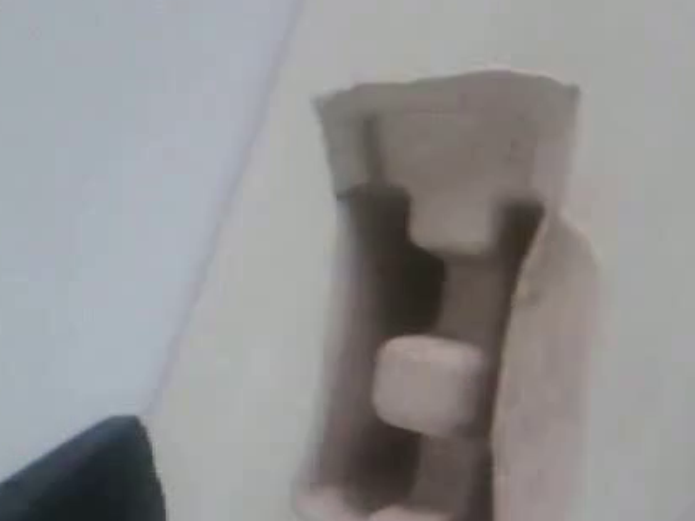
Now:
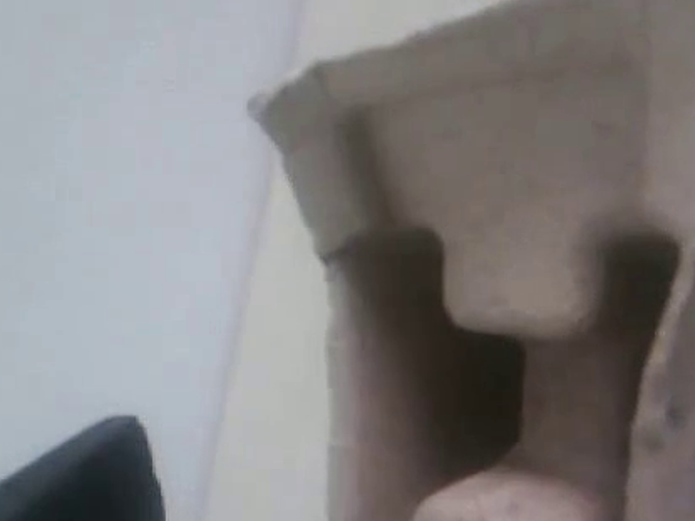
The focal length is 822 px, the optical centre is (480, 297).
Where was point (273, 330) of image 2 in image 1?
[271, 284]
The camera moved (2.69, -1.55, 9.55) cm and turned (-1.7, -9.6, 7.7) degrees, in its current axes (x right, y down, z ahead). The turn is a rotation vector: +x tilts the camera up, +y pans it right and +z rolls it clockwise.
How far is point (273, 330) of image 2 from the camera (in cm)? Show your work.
Same point in image 1: (271, 284)
Lens distortion: small
Corrected for the turn = (271, 284) rotated by (1.7, 9.6, -7.7) degrees = (411, 279)
Shift in x = 411 − 273 = 138 px
Pixels from centre = 411 − 480 = -69 px
Depth = (focal length × move right − pixels from centre × move ahead) / shift = (822 × 2.69 − (-69) × 9.55) / 138 = (2211.18 − (-658.95)) / 138 = 2870.13 / 138 = 20.8 cm
